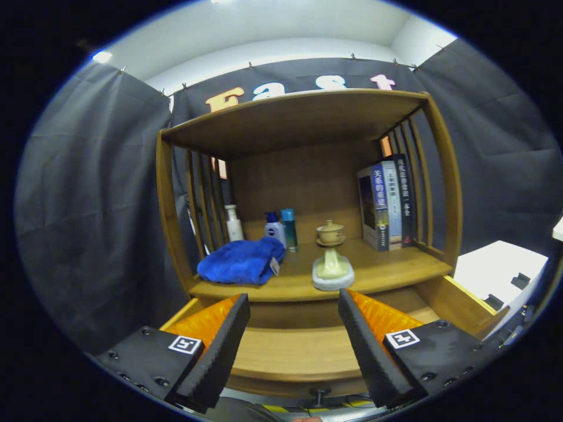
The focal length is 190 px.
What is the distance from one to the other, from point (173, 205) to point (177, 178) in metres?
0.983

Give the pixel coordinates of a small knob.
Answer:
(317,394)

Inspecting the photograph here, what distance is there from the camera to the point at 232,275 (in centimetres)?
36.8

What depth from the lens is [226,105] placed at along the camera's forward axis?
115.5 cm

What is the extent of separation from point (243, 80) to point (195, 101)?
436mm

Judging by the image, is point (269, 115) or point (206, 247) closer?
point (269, 115)

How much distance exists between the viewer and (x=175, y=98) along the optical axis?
1271 mm

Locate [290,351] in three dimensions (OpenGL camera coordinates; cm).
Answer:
(1.1, -30.2, -26.5)

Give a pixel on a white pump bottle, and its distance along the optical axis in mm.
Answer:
(234,222), 607 mm

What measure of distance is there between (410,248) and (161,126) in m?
1.712

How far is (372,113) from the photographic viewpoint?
1.186 ft

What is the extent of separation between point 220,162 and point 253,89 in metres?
0.934

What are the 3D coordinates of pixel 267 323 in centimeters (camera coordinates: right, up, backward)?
(-3.6, -29.5, -36.8)

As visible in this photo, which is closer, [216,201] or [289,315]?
[289,315]

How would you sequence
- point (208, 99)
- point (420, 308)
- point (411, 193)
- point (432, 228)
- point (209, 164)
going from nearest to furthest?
1. point (420, 308)
2. point (432, 228)
3. point (411, 193)
4. point (209, 164)
5. point (208, 99)

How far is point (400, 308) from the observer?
1.059ft

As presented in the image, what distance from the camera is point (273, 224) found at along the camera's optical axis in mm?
605

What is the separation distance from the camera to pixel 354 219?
64.7cm

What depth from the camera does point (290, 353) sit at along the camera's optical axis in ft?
0.851
